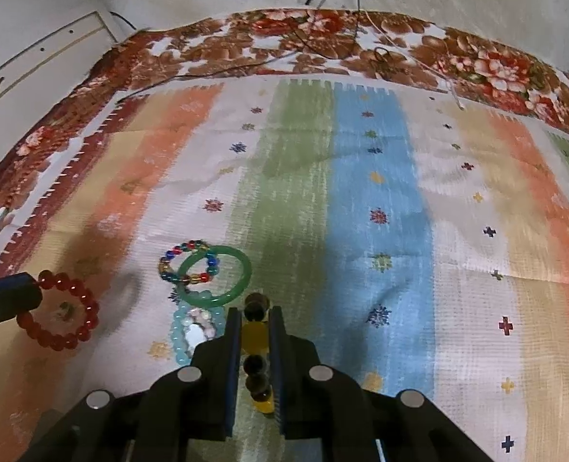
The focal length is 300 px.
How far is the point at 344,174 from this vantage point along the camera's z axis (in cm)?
36.3

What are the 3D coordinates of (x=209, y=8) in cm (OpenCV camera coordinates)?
(-23.9, -79.6, 80.5)

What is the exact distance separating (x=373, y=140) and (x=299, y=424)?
1.348ft

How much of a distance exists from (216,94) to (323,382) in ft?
1.896

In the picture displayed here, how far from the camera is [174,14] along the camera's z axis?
83.0 centimetres

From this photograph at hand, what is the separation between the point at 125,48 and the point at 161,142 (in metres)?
0.677

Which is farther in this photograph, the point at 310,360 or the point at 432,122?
the point at 432,122

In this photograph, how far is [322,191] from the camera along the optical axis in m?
0.347

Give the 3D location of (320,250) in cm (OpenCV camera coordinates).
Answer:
(3.7, 1.9, 29.7)

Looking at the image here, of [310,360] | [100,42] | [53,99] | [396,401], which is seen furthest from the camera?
[100,42]

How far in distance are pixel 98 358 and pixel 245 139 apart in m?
0.352

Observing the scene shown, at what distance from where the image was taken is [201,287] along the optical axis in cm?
27.6

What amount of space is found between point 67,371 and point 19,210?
14.54 inches

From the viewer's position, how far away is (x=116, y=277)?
11.24 inches

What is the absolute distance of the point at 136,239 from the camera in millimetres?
318

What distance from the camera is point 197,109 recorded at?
0.504 m

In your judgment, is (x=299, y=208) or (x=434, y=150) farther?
(x=434, y=150)

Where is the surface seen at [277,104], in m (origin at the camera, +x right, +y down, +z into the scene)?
(-0.009, -0.224, 0.489)

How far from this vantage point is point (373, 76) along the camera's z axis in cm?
55.6

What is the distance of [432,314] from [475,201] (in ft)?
0.584

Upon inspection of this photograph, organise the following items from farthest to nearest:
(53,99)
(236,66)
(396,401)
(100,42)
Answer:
(100,42) > (53,99) > (236,66) > (396,401)

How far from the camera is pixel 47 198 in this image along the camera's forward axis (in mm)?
391

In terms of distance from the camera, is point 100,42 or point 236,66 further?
point 100,42
